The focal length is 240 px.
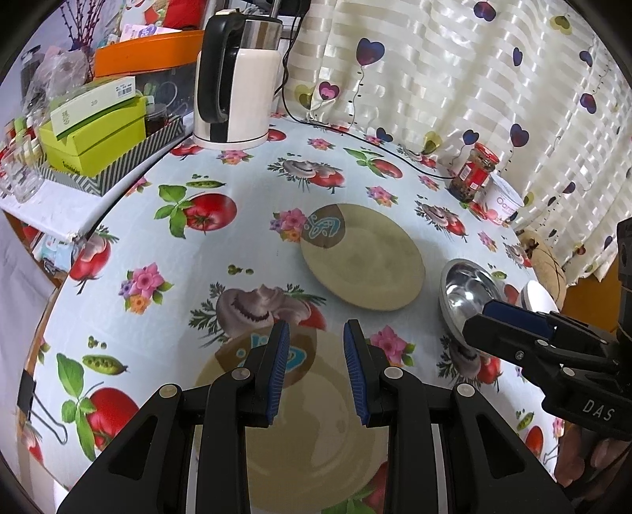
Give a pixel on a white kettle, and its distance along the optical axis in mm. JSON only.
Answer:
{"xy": [237, 87], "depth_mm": 275}

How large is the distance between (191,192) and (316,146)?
26.1 centimetres

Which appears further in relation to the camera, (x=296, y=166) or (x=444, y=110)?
(x=444, y=110)

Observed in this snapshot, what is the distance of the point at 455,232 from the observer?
369 millimetres

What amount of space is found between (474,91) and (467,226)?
32.2cm

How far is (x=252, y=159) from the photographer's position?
351mm

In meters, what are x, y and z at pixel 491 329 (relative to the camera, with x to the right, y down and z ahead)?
(0.096, 0.035, 0.103)

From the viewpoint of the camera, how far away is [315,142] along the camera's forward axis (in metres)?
0.441

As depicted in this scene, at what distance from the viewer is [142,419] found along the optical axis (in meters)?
0.051

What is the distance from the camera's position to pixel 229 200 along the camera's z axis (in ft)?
0.932

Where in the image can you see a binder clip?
(28, 392)

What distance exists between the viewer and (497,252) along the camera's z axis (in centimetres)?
37.9

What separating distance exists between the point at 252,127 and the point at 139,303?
1.034ft

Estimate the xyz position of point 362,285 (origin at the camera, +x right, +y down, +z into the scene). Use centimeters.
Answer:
(4.9, 2.0, 24.5)

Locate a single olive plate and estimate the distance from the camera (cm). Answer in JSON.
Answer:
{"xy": [363, 257], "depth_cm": 27.1}

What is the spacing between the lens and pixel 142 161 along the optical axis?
302 mm

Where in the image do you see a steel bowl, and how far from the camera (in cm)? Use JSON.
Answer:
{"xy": [462, 285], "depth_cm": 26.4}

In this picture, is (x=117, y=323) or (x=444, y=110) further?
(x=444, y=110)

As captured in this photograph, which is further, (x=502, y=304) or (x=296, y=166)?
(x=296, y=166)

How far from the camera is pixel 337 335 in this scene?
0.214m

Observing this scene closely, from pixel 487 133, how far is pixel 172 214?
67.5cm
